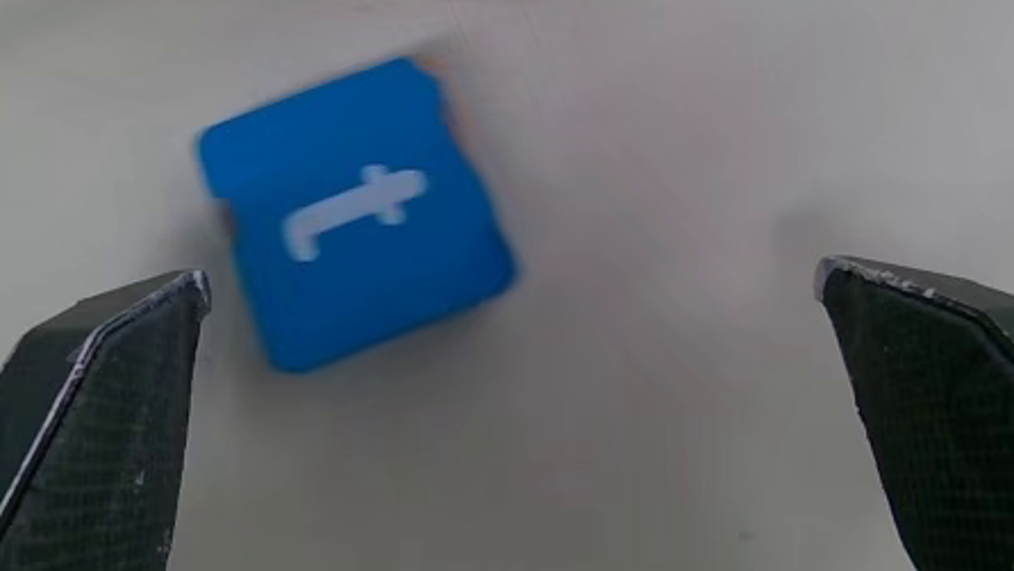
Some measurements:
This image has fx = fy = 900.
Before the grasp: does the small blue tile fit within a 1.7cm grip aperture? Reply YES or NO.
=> NO.
